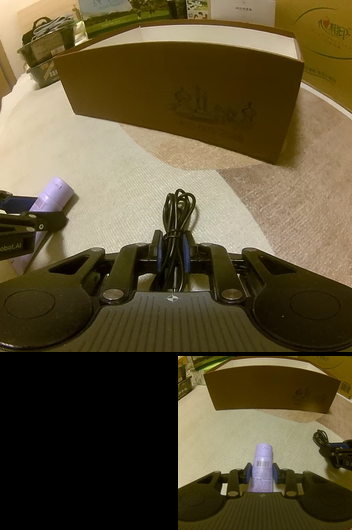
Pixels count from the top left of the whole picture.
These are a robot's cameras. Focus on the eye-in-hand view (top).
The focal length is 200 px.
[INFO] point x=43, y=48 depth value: 422 millimetres
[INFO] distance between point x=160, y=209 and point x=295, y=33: 452 millimetres
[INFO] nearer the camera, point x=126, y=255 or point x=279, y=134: point x=126, y=255
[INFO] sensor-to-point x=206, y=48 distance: 148 millimetres
